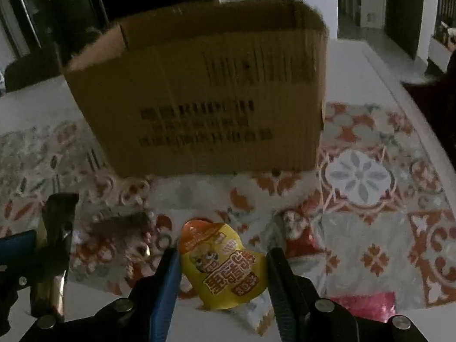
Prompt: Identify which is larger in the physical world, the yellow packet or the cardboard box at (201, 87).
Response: The cardboard box.

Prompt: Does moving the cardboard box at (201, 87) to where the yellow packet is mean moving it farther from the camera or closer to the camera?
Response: Closer.

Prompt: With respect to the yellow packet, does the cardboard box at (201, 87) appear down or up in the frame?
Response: Up.

